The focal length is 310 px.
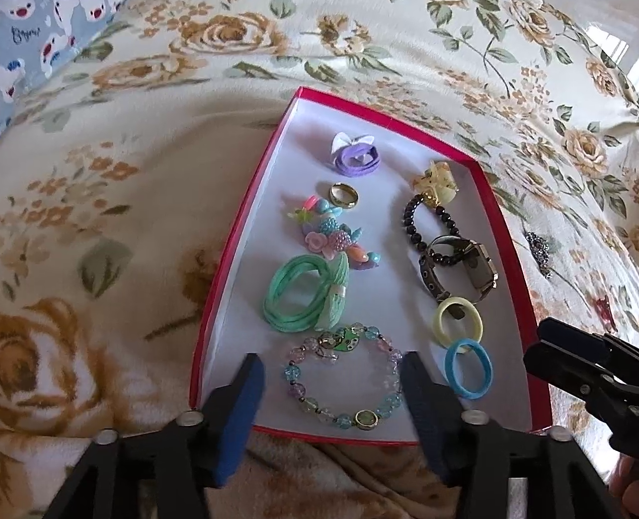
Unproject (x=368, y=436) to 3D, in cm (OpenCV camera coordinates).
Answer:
(2.6, 9.7, 14.9)

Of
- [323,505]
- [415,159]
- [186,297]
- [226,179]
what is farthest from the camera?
[415,159]

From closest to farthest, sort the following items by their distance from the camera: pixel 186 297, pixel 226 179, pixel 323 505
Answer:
pixel 323 505 < pixel 186 297 < pixel 226 179

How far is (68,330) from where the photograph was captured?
0.495 ft

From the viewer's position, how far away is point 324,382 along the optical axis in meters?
0.17

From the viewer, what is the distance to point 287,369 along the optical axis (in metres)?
0.16

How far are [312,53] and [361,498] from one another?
23.56 inches

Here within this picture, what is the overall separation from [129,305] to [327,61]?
0.48 metres

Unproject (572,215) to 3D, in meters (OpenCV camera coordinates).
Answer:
(0.460, -0.090, 0.423)

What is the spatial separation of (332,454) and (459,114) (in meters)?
0.57

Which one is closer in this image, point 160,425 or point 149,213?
point 160,425

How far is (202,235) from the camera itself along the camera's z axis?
209mm

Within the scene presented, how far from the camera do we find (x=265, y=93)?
0.34m

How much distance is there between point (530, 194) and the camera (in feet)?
1.32

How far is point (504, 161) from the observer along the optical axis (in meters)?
0.44

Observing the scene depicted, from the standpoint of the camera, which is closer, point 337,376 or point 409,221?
point 337,376

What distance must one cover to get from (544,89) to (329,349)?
0.82 m

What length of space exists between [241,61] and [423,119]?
30.1cm

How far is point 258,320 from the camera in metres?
0.17

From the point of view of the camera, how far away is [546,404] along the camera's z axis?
0.527 feet

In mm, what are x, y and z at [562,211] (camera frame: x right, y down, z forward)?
(422, -93, 413)

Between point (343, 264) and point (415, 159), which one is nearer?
point (343, 264)

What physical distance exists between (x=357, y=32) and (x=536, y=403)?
0.61 meters
